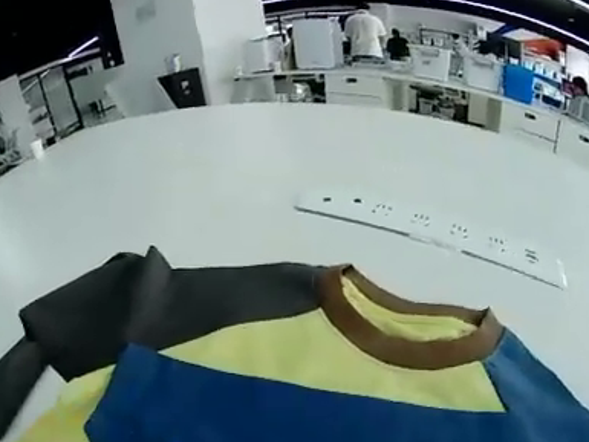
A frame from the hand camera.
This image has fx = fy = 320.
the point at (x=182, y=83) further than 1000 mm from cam Yes.
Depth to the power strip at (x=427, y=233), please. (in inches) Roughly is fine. Looks like 12 in.
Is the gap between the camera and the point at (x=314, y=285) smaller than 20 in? Yes.
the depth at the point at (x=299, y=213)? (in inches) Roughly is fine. Its depth is about 14 in.
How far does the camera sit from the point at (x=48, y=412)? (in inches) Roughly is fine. I'd say 6 in.
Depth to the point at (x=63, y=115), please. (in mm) The camera is 4932 mm from the point at (x=63, y=115).
